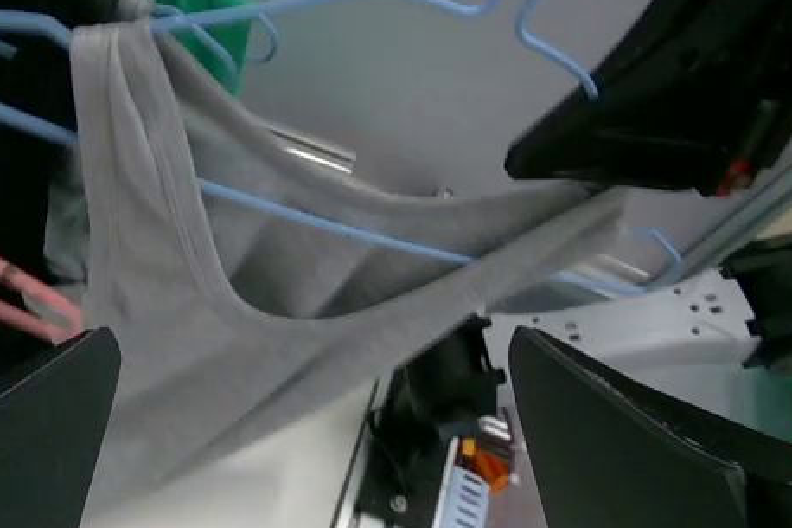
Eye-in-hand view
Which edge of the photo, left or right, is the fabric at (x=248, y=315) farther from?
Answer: right
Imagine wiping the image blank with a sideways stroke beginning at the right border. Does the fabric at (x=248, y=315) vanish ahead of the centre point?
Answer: no
